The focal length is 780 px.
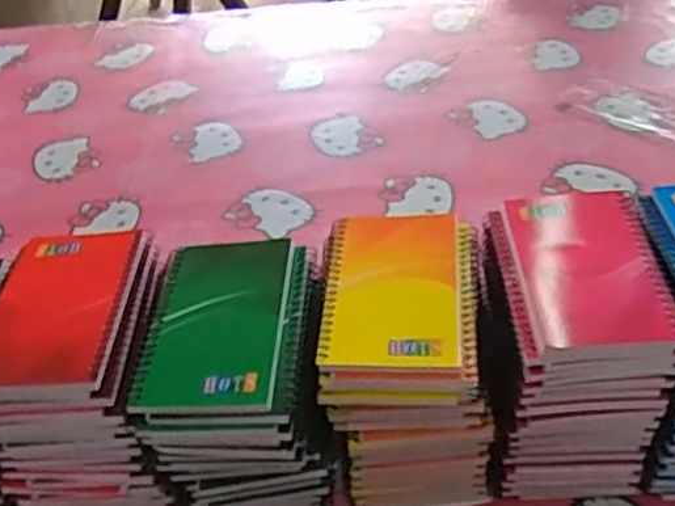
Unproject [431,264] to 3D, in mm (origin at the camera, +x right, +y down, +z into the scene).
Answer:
(60, 7, 494)

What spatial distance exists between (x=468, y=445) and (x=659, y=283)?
151 millimetres

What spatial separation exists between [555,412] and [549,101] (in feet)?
1.702

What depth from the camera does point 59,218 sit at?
2.671 feet

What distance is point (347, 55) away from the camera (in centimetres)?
103.4

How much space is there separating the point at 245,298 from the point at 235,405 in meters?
0.073

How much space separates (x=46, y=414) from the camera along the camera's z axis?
448 mm

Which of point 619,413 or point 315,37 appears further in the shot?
point 315,37

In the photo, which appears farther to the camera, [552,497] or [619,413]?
[552,497]

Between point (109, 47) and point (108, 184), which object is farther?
point (109, 47)

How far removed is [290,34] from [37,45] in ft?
1.199

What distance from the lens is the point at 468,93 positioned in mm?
931

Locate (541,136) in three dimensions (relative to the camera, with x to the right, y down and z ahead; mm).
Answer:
(221, -126, 846)

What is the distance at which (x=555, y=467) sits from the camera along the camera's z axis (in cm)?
50.4

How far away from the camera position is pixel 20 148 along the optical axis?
0.923 metres

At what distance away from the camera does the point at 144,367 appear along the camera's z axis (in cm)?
45.5

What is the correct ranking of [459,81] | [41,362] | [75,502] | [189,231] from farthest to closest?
[459,81] → [189,231] → [75,502] → [41,362]

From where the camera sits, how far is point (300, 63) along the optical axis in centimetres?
102.3

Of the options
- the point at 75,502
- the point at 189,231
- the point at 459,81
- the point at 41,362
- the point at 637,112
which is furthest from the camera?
the point at 459,81

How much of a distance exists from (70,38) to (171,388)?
2.724ft

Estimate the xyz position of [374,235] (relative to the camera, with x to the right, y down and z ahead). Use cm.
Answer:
(2.4, -1.2, 51.9)

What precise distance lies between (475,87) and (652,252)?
0.499 metres

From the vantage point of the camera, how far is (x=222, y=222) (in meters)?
0.785
